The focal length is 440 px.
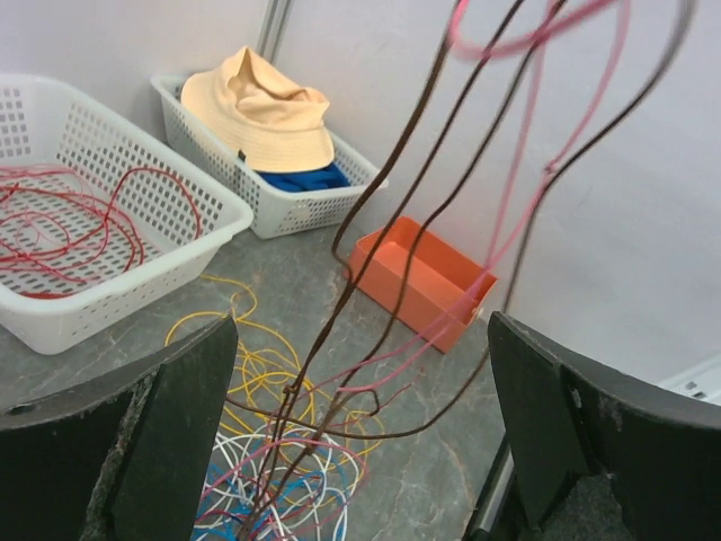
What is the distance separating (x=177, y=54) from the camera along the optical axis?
0.695 meters

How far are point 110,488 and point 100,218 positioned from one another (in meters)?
0.545

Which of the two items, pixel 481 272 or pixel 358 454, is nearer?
pixel 358 454

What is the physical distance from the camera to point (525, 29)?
61.0 cm

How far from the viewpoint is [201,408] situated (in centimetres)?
11.5

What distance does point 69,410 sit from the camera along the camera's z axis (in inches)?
2.83

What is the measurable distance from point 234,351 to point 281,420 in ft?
1.016

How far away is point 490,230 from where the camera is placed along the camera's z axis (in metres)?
0.724

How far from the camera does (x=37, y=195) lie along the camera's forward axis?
520 millimetres

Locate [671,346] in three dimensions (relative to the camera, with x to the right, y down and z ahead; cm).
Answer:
(44.7, 10.9, 63.9)

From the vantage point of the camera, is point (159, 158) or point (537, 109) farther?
point (537, 109)

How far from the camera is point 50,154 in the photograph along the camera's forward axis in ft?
1.858

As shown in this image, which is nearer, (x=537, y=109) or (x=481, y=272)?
(x=537, y=109)

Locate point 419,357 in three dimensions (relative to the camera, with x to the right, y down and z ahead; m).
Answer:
(0.071, 0.115, 0.593)

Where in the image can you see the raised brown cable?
(403,274)

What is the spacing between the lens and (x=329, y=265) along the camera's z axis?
2.204ft

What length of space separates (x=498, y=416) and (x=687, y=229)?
0.358m

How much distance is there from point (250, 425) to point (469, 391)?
296 mm
